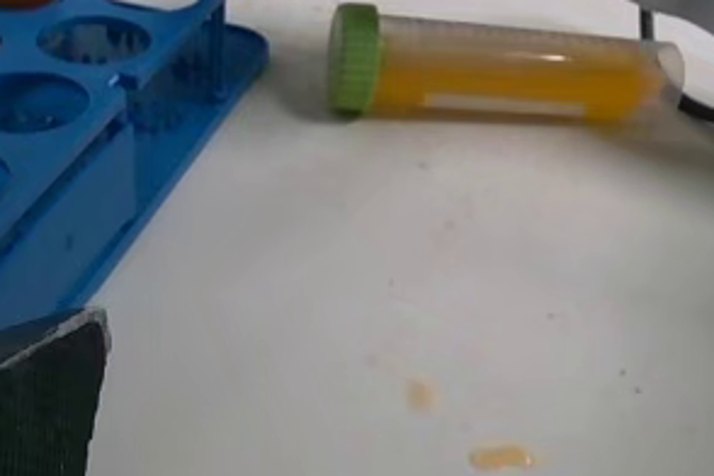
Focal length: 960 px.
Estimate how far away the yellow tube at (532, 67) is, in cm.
33.0
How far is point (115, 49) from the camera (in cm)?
25.6
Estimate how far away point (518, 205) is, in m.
0.285
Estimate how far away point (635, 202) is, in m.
0.293
